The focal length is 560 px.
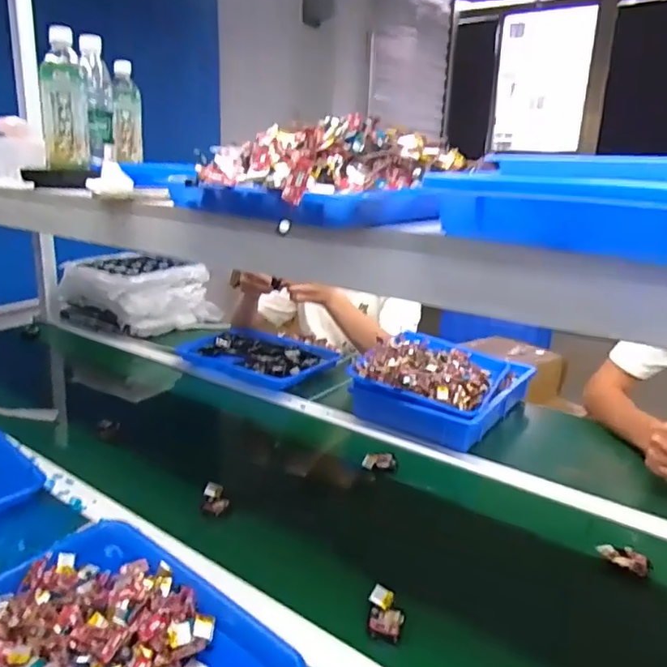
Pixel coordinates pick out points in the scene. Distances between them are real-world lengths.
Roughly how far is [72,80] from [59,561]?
0.611 m

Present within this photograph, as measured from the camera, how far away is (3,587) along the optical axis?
22.83 inches

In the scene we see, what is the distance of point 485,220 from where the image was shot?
380mm

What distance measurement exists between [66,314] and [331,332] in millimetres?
705

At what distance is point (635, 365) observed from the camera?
105.0 centimetres

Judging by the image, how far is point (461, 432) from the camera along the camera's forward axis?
2.978ft

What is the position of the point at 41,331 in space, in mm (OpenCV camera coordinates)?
(-739, -6, 1375)

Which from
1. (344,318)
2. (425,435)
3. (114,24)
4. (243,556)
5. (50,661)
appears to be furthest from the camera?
(114,24)

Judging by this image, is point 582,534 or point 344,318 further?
point 344,318

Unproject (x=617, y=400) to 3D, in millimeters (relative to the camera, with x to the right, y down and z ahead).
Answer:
(485, 114, 995)

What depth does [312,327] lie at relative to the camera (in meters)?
1.380

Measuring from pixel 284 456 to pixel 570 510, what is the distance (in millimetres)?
673

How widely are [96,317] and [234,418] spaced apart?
0.439 m

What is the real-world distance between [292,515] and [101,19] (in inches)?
58.33

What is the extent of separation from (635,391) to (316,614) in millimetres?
793

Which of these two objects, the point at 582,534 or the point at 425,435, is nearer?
the point at 582,534

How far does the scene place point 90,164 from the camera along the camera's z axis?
79.3cm

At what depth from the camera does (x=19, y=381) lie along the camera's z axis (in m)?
1.337

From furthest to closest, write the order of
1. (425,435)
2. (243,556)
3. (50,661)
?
1. (425,435)
2. (243,556)
3. (50,661)

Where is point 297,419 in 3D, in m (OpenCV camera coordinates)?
(-0.086, 0.197, 1.294)

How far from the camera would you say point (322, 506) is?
76.1 cm

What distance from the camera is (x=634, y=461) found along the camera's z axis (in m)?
0.948
